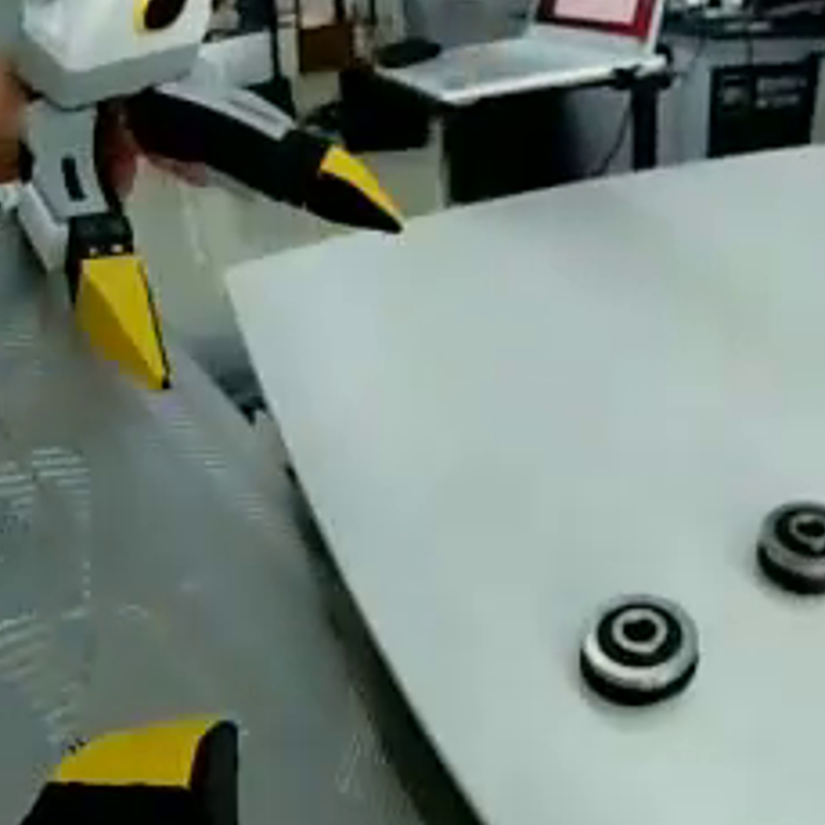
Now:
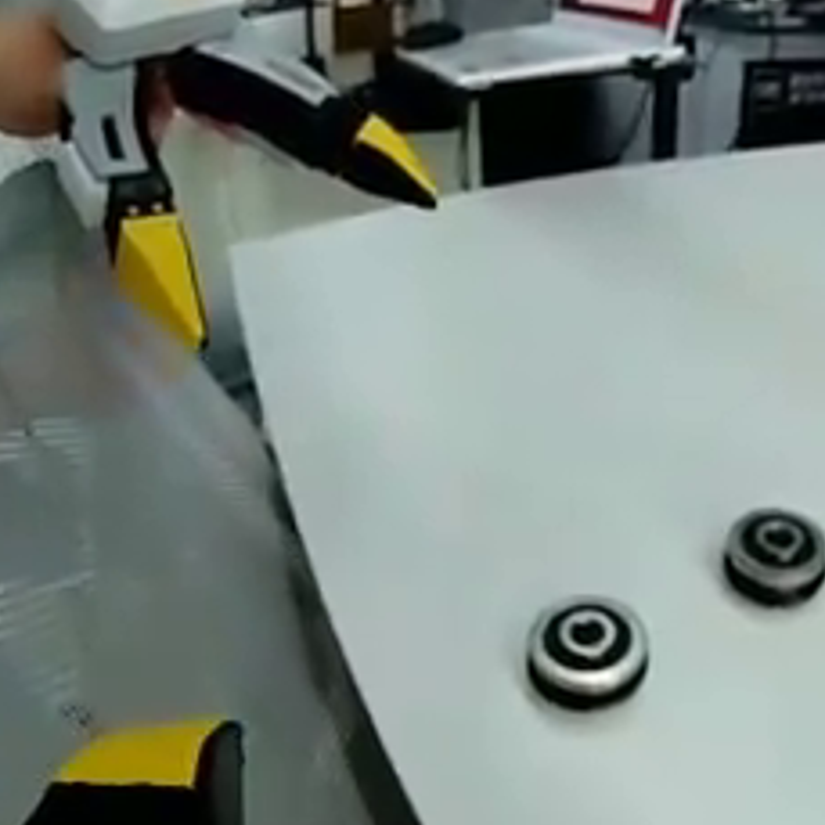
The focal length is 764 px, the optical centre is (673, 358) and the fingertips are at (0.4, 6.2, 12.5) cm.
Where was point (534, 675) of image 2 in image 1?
[588, 673]
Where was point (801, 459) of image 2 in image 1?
[814, 455]
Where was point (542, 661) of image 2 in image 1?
[595, 658]
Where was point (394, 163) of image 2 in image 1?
[358, 192]
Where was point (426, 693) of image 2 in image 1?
[481, 695]
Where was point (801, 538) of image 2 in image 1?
out of view
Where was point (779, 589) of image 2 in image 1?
[814, 578]
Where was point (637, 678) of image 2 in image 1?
[688, 673]
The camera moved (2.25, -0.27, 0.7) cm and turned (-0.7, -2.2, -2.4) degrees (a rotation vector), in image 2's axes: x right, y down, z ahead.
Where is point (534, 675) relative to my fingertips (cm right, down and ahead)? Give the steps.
Same point in image 1: (588, 673)
Lens distortion: large, but it has little effect on this depth
With the camera's turn undone = (588, 673) rotated by (0.7, 2.2, 2.4) degrees = (605, 658)
Shift in x = 605 - 534 = 71 px
Pixels from centre = 605 - 673 = -68 px
Depth = (focal length · move right - pixels from centre · move ahead) / shift = (764 · 2.25 - (-68) · 0.7) / 71 = (1719 - (-47.6)) / 71 = 1766.6 / 71 = 24.9 cm
Right of the camera ≈ -4.8 cm
Down from the camera ≈ 11.1 cm
Offset = (right, down, depth) - fingertips = (-4.8, 11.1, 24.9) - (0.4, 6.2, 12.5) = (-5.2, 4.9, 12.4) cm
If I closed now, would that point be between the fingertips? no
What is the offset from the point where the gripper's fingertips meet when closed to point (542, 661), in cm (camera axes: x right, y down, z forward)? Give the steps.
Same point in image 1: (595, 658)
Lens distortion: large, but it has little effect on this depth
With the camera's turn undone = (595, 658) rotated by (0.7, 2.2, 2.4) degrees = (613, 643)
Shift in x = 613 - 542 = 71 px
Pixels from centre = 613 - 673 = -60 px
Depth = (focal length · move right - pixels from centre · move ahead) / shift = (764 · 2.25 - (-60) · 0.7) / 71 = (1719 - (-42)) / 71 = 1761 / 71 = 24.8 cm
Right of the camera ≈ -4.5 cm
Down from the camera ≈ 10.5 cm
Offset = (right, down, depth) - fingertips = (-4.5, 10.5, 24.8) - (0.4, 6.2, 12.5) = (-4.9, 4.3, 12.3) cm
If I closed now, would that point be between the fingertips? no
